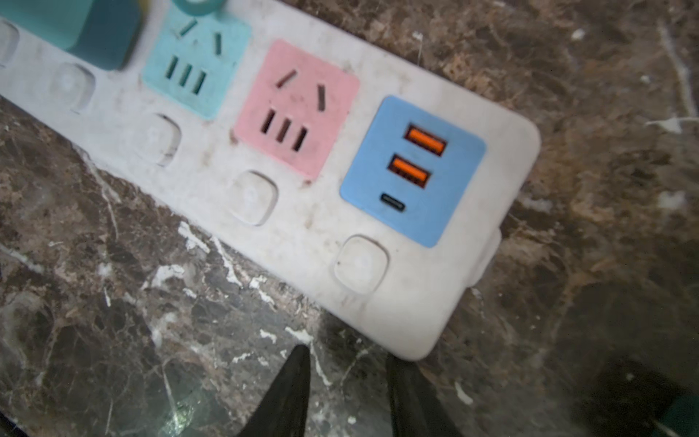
I want the one farther from the camera, the spot at (111, 250) or the spot at (441, 123).
The spot at (111, 250)

I want the one farther from the camera, the spot at (80, 305) or the spot at (154, 149).
The spot at (80, 305)

I want the one farther from the camera, the spot at (201, 267) or the spot at (224, 34).
The spot at (201, 267)

